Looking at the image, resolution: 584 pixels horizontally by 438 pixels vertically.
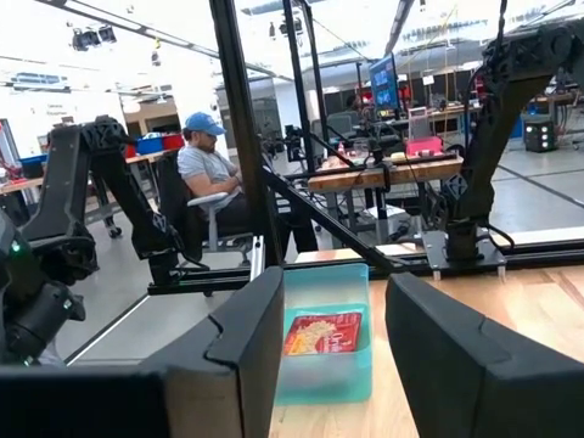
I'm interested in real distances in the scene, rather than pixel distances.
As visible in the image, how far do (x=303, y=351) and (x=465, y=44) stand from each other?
17.453 feet

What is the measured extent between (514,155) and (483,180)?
611.5 centimetres

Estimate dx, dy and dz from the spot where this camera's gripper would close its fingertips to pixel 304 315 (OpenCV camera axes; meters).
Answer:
(0.008, 0.135, 0.517)

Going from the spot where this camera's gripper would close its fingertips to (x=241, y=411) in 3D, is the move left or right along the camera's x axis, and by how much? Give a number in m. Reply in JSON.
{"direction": "left", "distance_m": 0.021}

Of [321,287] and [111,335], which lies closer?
[321,287]

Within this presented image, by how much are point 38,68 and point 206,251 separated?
3.47 meters

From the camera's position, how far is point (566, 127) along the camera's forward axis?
232.23 inches

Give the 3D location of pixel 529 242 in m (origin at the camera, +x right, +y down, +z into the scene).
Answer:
(0.457, 0.046, 0.744)

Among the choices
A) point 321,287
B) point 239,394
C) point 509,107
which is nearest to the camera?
point 239,394

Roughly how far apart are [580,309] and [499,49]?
0.37 meters

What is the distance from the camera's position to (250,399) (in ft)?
0.22

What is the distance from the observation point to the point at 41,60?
4494 millimetres

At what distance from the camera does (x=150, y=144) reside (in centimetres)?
500.5

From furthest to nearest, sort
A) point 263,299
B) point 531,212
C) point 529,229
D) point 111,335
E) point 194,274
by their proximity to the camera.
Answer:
point 531,212, point 529,229, point 111,335, point 194,274, point 263,299

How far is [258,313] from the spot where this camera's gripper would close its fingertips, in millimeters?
38

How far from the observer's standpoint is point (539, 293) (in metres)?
0.59

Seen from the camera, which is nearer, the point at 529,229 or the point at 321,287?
the point at 321,287

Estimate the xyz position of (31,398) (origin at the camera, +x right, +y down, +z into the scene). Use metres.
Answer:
(-0.024, 0.016, 0.036)

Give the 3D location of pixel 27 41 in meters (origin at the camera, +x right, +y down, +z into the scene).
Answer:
(-2.922, -1.955, 4.375)

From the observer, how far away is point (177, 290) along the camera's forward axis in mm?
848

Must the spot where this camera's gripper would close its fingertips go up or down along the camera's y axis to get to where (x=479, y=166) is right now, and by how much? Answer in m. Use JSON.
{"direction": "up", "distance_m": 0.099}

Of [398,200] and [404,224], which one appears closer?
[404,224]

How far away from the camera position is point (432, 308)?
77 mm

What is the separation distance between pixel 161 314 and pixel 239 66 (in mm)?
2448

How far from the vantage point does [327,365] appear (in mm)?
437

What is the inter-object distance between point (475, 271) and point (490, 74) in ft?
1.11

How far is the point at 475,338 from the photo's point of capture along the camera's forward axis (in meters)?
0.07
